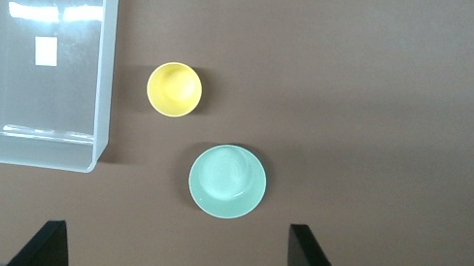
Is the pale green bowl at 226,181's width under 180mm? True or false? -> True.
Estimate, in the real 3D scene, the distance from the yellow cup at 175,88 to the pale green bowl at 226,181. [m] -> Estimated: 0.18m.
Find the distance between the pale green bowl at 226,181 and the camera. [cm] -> It's 63cm away.
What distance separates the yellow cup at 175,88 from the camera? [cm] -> Roughly 61cm from the viewpoint.
